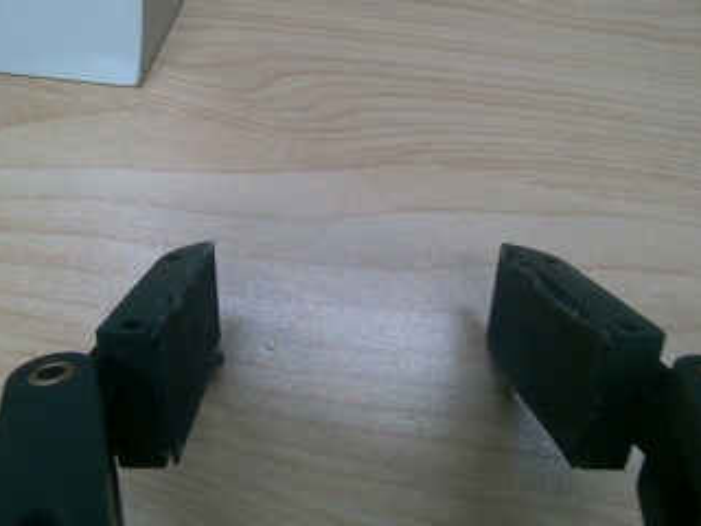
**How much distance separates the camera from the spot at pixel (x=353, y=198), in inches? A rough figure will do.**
5 inches

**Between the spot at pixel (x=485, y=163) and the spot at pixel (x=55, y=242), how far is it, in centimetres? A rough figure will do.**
12 centimetres

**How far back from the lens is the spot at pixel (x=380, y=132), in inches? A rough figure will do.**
5 inches

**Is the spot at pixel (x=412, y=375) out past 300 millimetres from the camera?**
no

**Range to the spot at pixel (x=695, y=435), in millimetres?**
55 millimetres

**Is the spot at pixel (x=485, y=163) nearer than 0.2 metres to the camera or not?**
yes

